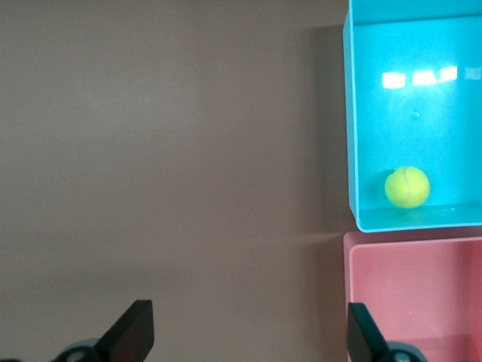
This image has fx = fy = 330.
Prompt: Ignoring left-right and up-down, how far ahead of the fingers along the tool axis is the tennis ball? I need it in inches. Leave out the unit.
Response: 13.3

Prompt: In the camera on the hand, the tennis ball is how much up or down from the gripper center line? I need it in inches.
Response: up 1.0

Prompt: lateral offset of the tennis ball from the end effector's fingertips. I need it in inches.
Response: right 8.4

